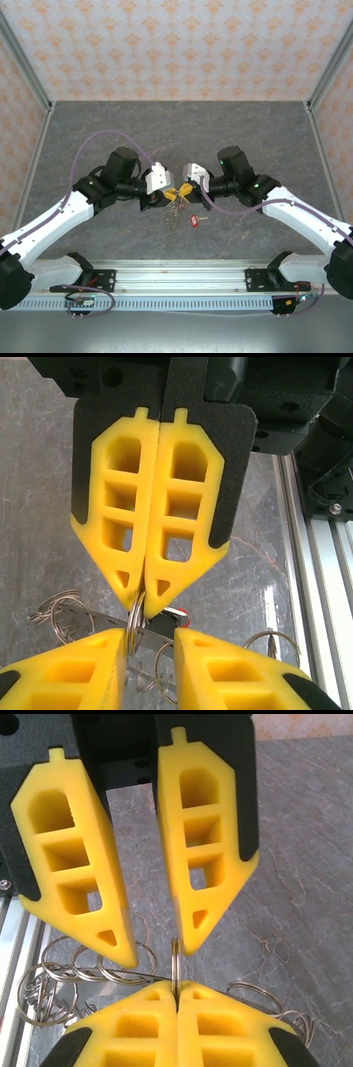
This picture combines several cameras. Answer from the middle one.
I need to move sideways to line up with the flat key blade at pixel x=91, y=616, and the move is 2 inches left.
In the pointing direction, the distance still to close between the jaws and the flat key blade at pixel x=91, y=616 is 6 inches.
